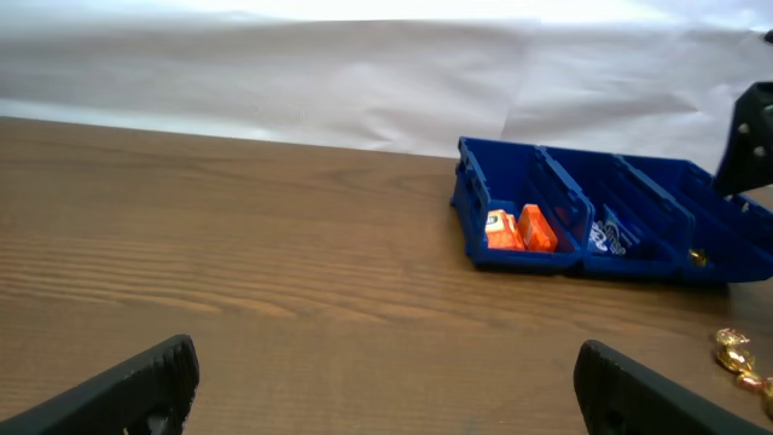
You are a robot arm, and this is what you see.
Give the distance from the end effector fingertips to the gold candy near (728, 336). Report lengths in centimeters. Leave out the unit.
39

left/right distance from the fingertips to the blue tray near (656, 191)
Report lengths in centimeters.
right 27

what's the forward distance to the blue tray near (656, 191) from the fingertips along the gripper's pointing direction
Report lengths in centimeters. Leave out the unit.
32

